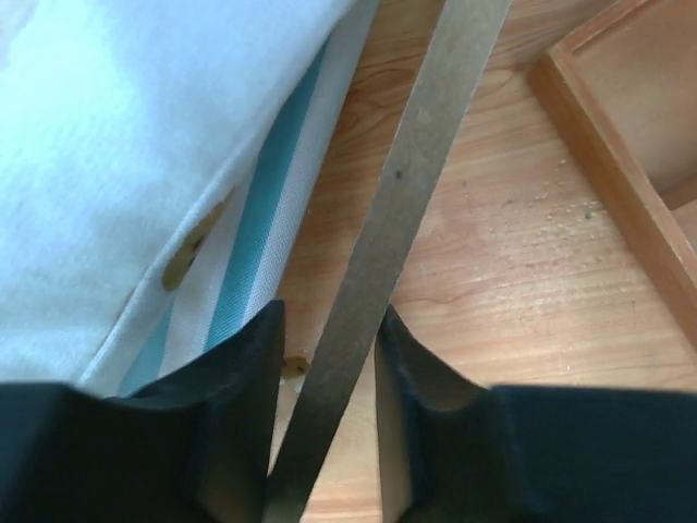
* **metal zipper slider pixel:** Not in the image
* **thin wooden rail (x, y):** [425, 153]
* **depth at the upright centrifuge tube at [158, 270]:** Not in frame
